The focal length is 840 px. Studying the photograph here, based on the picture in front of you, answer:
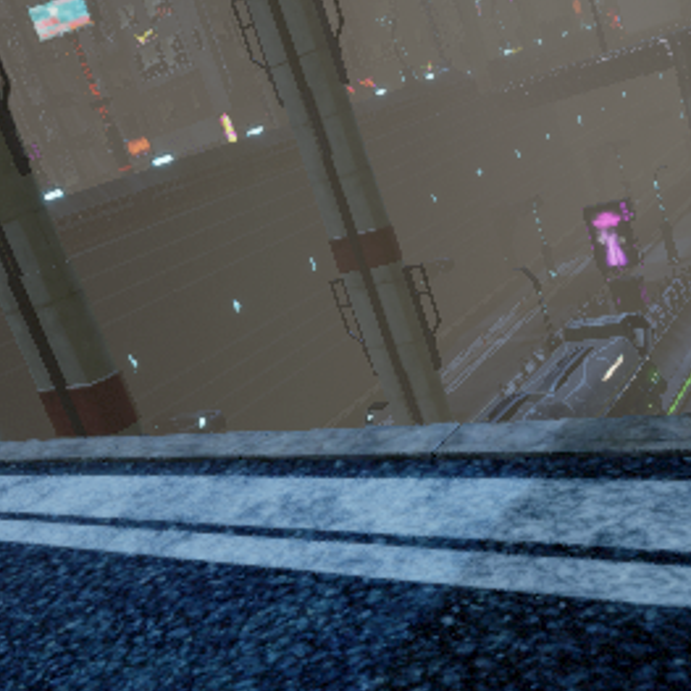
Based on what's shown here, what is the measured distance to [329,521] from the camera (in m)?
3.47

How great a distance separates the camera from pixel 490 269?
5493 centimetres

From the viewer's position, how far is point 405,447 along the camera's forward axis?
385 cm

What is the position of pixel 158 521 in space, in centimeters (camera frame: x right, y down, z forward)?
(-87, 82, 410)

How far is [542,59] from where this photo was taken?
64613 millimetres

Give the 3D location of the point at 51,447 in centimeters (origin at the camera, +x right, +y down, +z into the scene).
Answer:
(-200, 68, 596)

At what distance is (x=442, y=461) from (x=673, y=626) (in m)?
1.56

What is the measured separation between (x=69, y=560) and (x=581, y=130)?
7030cm

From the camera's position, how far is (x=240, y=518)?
150 inches

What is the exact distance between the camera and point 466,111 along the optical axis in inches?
2129

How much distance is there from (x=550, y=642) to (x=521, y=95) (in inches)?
2277

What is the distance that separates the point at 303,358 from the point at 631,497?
124ft

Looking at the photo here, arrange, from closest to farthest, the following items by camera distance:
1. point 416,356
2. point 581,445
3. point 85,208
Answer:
1. point 581,445
2. point 416,356
3. point 85,208

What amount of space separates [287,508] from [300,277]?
37.7 m

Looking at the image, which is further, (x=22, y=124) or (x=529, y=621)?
(x=22, y=124)

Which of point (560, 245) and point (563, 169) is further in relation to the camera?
point (563, 169)

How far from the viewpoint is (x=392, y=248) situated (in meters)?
24.9

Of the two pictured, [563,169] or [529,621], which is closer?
[529,621]

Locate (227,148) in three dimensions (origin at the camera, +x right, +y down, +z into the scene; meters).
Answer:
(-5.44, -9.35, 39.44)

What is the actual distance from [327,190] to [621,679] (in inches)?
935

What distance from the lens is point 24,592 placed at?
152 inches

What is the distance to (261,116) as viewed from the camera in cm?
5590

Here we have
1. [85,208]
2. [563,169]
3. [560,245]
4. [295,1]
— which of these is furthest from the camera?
[563,169]
